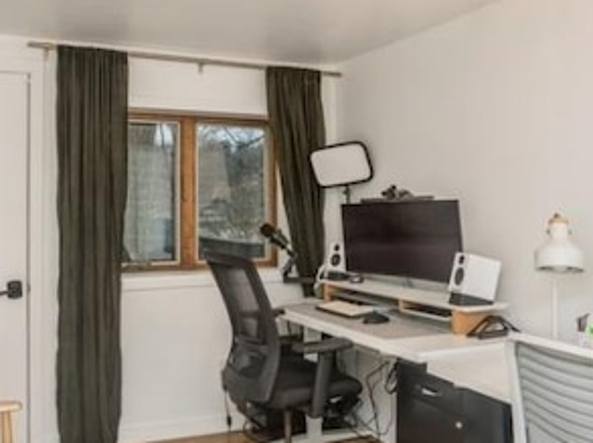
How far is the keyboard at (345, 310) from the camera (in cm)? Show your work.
Endpoints: (317, 303), (369, 313)
Actual span ≈ 28.5 cm
Span in the image = √((369 - 317)² + (313 - 303)²) = 53 px
Focal length ≈ 630 px
Distance = focal length · actual span / span in the image = 630 · 28.5 / 53 = 338.8 cm
